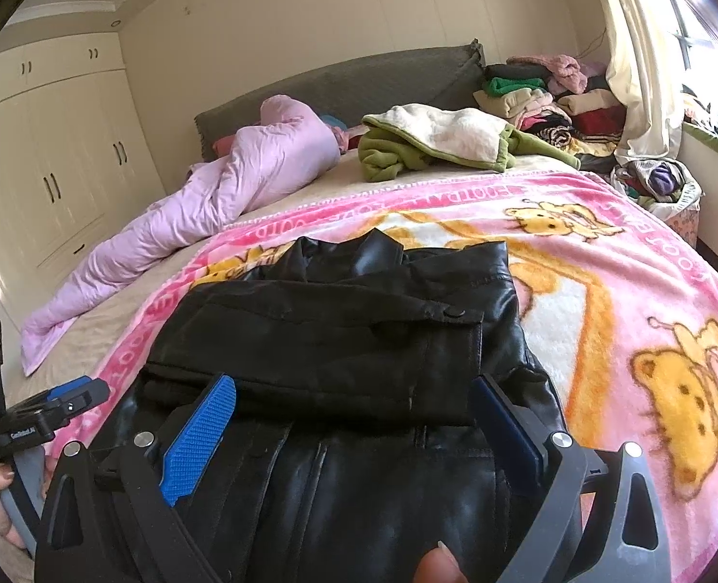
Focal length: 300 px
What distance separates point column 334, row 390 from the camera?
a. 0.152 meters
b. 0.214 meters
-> b
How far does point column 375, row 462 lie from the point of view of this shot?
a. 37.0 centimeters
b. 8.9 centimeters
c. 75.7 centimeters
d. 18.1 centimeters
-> d
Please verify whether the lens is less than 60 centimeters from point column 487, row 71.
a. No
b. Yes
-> a
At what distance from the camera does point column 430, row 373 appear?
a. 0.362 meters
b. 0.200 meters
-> b
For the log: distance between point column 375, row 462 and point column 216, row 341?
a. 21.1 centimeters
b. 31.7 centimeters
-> a
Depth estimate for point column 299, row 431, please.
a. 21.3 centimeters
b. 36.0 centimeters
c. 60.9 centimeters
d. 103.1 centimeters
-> a
